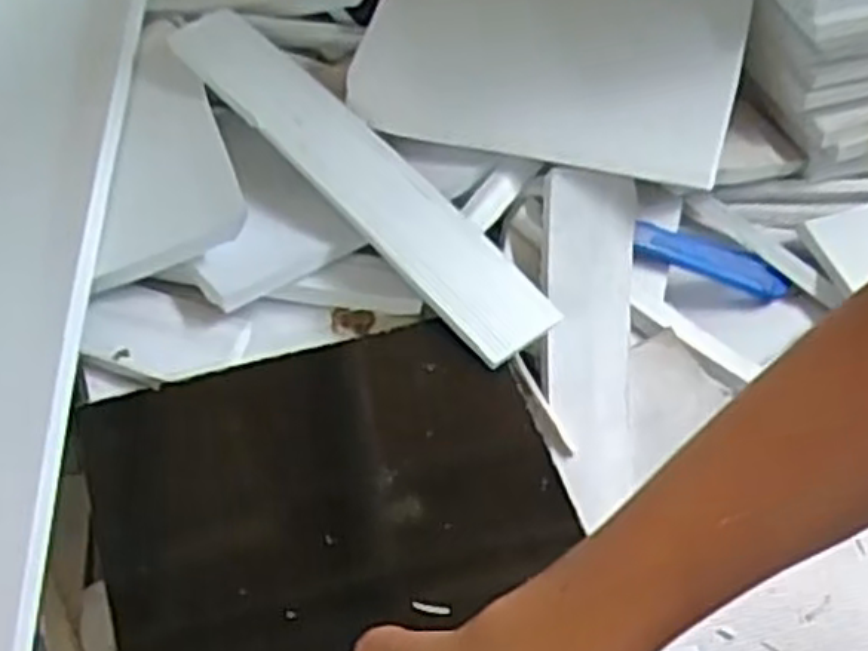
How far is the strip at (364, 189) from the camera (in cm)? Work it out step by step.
Opposite edges: (199, 19), (532, 344)
Physical size ≈ 26.6 cm
Size in the image = √((532 − 199)² + (344 − 19)²) = 465 px
Focal length ≈ 1020 px
Distance = focal length × physical size / size in the image = 1020 × 26.6 / 465 = 58.3 cm
